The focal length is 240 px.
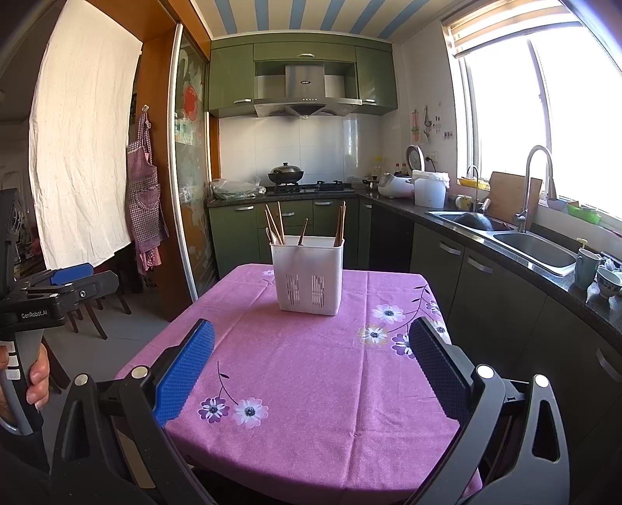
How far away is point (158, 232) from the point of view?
127.9cm

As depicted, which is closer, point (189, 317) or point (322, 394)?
point (322, 394)

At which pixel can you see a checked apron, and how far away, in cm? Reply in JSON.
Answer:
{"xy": [146, 198], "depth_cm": 115.8}

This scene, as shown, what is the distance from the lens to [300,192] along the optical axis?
2.009 metres

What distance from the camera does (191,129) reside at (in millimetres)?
1445

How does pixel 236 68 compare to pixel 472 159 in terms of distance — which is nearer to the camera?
pixel 472 159

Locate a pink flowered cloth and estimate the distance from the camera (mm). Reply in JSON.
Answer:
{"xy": [311, 373], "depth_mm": 350}

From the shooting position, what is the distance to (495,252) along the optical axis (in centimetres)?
59.0

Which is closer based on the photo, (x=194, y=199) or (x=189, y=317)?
(x=189, y=317)

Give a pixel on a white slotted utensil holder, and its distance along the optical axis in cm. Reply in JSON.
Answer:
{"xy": [308, 275], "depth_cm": 47.1}

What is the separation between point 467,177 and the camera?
54.52 inches

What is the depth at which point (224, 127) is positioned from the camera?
6.813 ft

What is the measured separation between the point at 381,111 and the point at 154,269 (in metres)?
2.475

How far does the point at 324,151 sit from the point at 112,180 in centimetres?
196.1

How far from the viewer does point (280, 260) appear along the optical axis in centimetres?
47.4

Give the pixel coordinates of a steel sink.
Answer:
(532, 242)

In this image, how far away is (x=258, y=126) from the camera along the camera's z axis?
212.3 centimetres

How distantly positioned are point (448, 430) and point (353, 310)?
330mm

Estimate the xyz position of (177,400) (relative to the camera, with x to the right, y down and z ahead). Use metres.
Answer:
(-0.052, 0.058, 0.072)

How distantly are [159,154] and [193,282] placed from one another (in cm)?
85.8

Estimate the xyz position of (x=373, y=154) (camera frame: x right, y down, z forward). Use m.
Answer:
(0.698, -1.104, 2.365)
